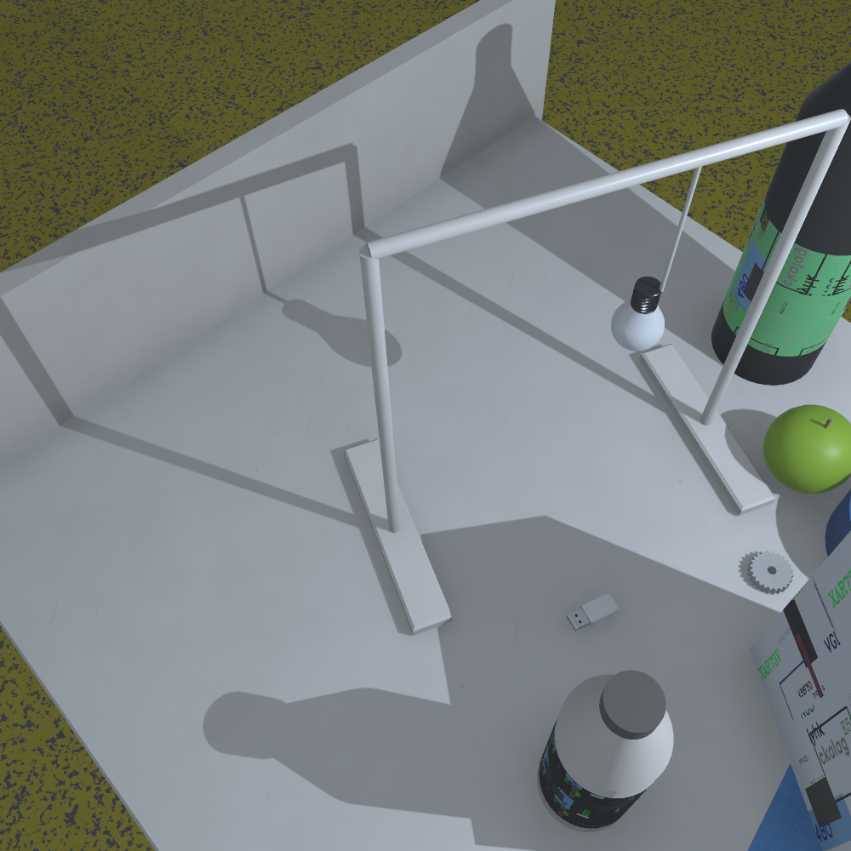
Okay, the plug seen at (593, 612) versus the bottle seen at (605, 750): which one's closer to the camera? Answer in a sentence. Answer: The bottle is nearer the lens.
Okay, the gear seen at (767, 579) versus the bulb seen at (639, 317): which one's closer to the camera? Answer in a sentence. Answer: The bulb is nearer the lens.
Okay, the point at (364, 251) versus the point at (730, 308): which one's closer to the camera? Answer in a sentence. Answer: The point at (364, 251) is nearer the lens.
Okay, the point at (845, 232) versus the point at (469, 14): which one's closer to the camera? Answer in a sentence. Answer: The point at (845, 232) is nearer the lens.
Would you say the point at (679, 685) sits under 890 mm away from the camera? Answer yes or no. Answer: yes
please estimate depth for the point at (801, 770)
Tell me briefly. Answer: 578 mm.
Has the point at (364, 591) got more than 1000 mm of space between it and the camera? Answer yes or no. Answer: no
